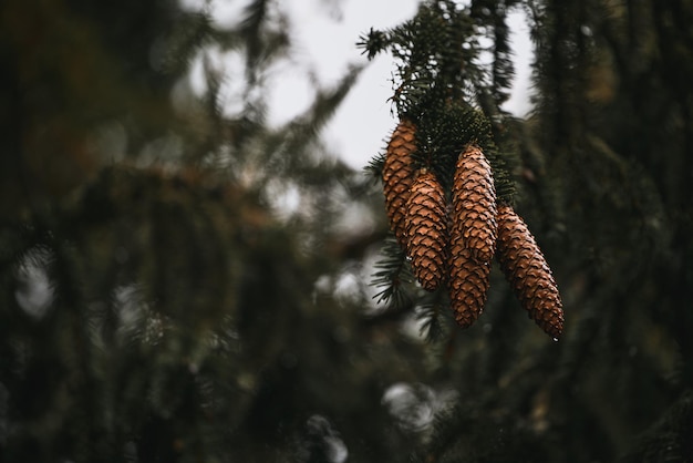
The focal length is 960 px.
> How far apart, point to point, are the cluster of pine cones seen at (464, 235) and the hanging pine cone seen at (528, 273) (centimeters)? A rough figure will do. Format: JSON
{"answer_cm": 7}
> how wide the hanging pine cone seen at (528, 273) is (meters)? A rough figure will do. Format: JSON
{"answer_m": 0.04}
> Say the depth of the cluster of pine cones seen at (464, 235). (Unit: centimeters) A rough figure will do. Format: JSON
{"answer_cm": 78}
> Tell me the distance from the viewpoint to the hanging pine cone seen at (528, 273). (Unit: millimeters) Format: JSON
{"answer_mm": 808}
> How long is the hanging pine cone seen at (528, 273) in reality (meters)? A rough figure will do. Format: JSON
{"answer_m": 0.12}
